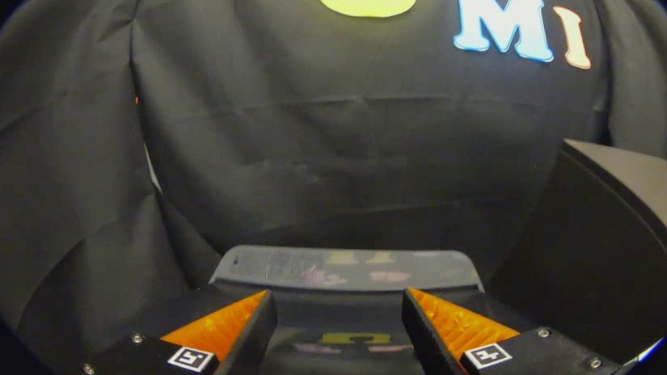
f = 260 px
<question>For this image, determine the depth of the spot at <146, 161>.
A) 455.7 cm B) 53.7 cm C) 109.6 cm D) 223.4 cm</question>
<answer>B</answer>
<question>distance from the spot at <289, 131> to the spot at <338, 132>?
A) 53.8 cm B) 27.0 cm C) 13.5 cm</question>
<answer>C</answer>
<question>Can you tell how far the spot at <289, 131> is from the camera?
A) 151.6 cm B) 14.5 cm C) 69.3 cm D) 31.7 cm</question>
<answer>C</answer>
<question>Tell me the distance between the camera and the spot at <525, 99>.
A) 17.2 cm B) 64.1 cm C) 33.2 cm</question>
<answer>B</answer>
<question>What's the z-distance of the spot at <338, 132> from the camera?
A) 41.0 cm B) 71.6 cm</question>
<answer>B</answer>
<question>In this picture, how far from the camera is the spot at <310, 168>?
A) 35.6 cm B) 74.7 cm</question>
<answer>B</answer>
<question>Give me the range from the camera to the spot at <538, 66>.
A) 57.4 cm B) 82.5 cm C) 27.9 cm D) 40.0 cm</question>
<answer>A</answer>
